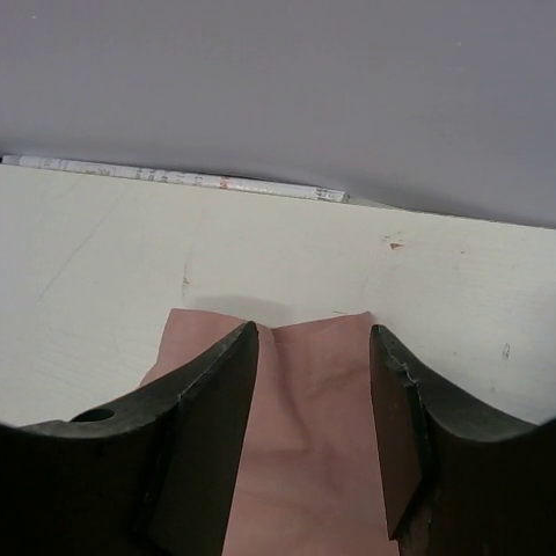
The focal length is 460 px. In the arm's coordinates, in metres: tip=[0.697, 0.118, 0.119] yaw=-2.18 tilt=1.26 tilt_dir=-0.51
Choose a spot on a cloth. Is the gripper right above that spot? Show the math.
Cloth: pixel (309, 489)
Spot straight below the gripper: (374, 379)
Offset right in the image ≈ -0.035 m
Offset up in the image ≈ -0.053 m
Image right, in the arm's axes = (cos(yaw), sin(yaw)) = (cos(-2.18), sin(-2.18)) = (-0.572, -0.820)
Image up, in the arm's axes = (-sin(yaw), cos(yaw)) = (0.820, -0.572)
Move = offset right × image right + offset up × image up = -0.035 × (-0.572, -0.820) + (-0.053) × (0.820, -0.572) = (-0.023, 0.059) m
Goal = tip + move = (0.697, 0.118) + (-0.023, 0.059) = (0.674, 0.177) m
Distance to move = √((-0.023)² + 0.059²) = 0.063 m
Lined up (within 0.02 m)? 0.063 ≥ 0.02, so no
